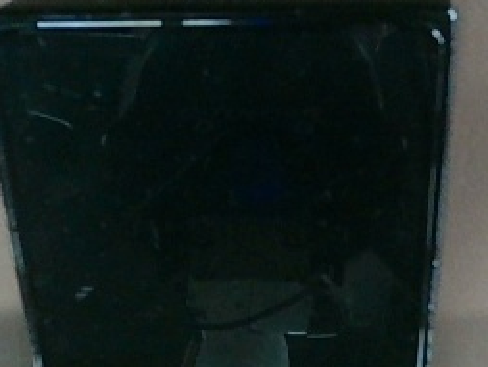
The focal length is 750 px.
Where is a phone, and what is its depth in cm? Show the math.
Pixel: (221, 160)
Edge pixels: (23, 298), (432, 292)
Size in pixels = √((432 − 23)² + (298 − 292)²) = 409 px
Physical size ≈ 6.7 cm
Distance from the camera = focal length × physical size / size in pixels = 750 × 6.7 / 409 = 12.3 cm
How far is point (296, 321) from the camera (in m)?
0.123
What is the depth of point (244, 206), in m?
0.115
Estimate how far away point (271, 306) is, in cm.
12.2
